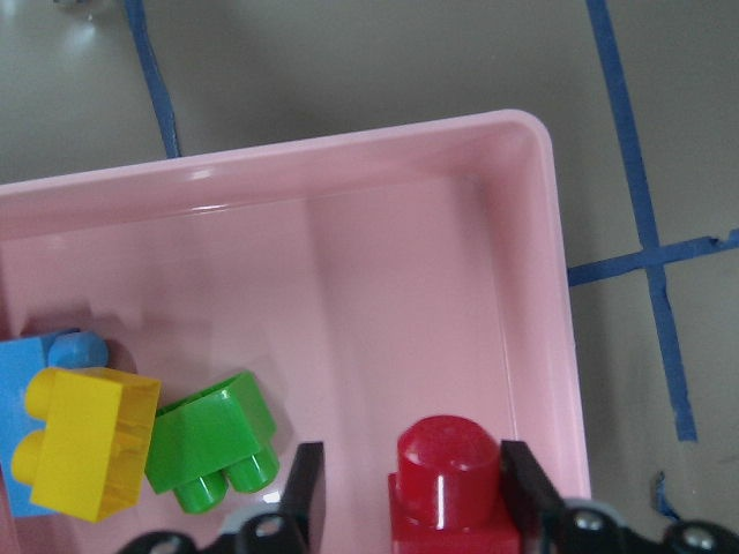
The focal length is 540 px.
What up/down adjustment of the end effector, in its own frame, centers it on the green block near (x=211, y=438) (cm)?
Down by 3.5 cm.
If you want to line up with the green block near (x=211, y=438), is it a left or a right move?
Left.
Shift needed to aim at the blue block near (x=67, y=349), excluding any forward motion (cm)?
Left by 17.2 cm; up by 0.9 cm.
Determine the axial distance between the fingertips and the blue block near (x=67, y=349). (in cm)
11.8 cm.
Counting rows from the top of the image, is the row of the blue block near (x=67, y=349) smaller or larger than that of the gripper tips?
Smaller.
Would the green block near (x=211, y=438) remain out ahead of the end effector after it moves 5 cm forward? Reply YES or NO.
YES.
